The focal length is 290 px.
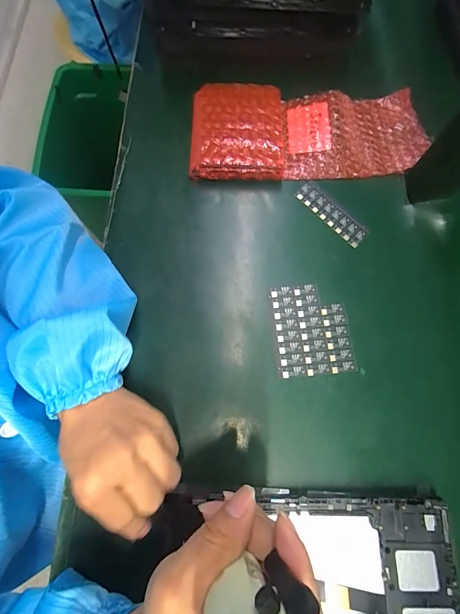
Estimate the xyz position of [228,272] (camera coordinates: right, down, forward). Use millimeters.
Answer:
(-1, -37, 318)

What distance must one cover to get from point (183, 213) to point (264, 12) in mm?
238

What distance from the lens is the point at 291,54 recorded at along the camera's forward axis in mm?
363

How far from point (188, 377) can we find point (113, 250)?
0.160 metres

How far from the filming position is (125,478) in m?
0.200

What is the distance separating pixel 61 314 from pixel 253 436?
0.652 feet

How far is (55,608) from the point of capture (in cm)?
18.8

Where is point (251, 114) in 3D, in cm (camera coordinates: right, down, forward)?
(2.5, -22.9, 34.7)

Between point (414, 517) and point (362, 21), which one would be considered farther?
point (362, 21)

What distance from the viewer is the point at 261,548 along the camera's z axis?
154 mm

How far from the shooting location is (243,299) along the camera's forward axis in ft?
1.020

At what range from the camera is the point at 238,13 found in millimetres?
330

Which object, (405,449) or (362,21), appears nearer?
(405,449)

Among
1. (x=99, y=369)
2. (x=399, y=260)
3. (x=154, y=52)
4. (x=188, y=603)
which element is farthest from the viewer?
(x=154, y=52)

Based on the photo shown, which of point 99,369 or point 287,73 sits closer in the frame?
point 99,369

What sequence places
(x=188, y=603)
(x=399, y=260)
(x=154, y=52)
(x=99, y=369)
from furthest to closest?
(x=154, y=52)
(x=399, y=260)
(x=99, y=369)
(x=188, y=603)

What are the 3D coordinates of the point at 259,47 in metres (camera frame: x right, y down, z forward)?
(0.036, -0.316, 0.357)

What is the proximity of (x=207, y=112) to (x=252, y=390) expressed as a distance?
12.55 inches

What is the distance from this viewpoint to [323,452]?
0.896 feet

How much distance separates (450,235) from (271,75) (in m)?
0.299

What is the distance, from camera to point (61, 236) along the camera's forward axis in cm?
26.7

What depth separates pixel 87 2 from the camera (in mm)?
614

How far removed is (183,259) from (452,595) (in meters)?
0.371
